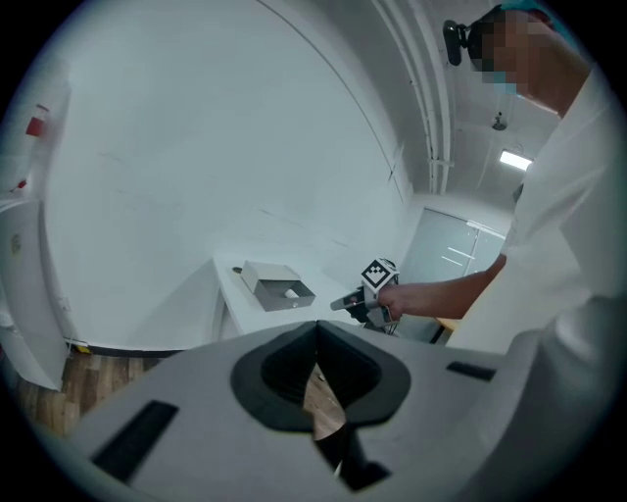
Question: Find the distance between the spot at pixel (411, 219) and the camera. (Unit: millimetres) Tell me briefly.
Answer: 2234 mm.

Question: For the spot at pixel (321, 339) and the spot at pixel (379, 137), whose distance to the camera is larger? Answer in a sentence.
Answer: The spot at pixel (379, 137) is the farther one.

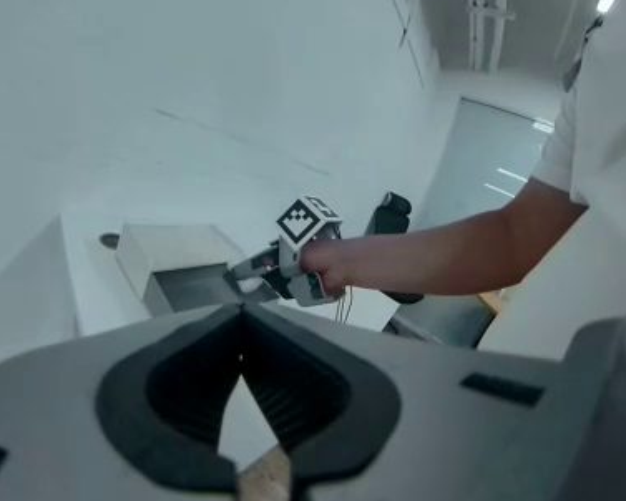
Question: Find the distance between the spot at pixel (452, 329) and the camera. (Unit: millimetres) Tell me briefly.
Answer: 2538 mm.

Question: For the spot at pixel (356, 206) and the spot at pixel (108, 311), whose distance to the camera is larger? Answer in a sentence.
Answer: The spot at pixel (356, 206) is the farther one.

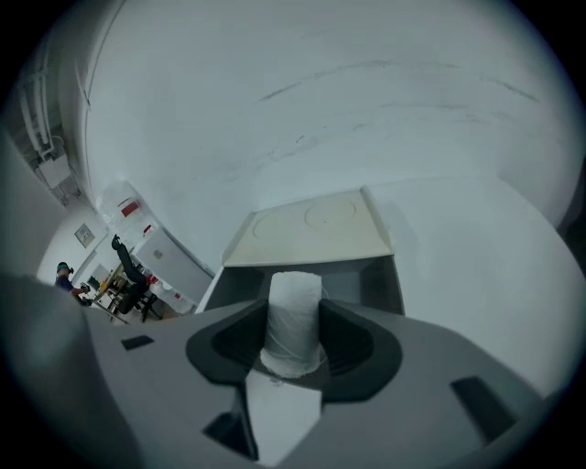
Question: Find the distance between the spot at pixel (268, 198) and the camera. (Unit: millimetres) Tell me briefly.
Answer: 456 mm.

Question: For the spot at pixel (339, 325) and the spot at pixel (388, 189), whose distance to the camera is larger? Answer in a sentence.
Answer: The spot at pixel (388, 189) is the farther one.

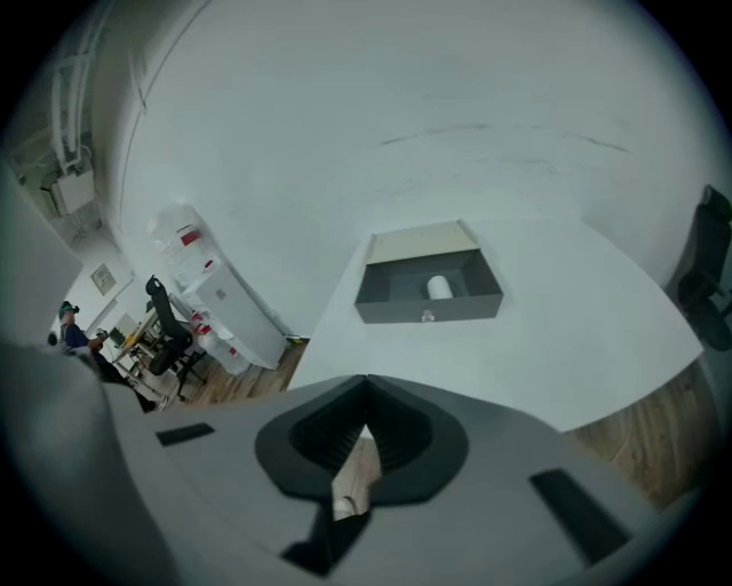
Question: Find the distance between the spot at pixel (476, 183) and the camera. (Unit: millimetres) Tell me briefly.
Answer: 419 mm.

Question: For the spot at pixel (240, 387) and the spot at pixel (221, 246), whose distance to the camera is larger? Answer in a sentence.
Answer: The spot at pixel (240, 387) is the farther one.

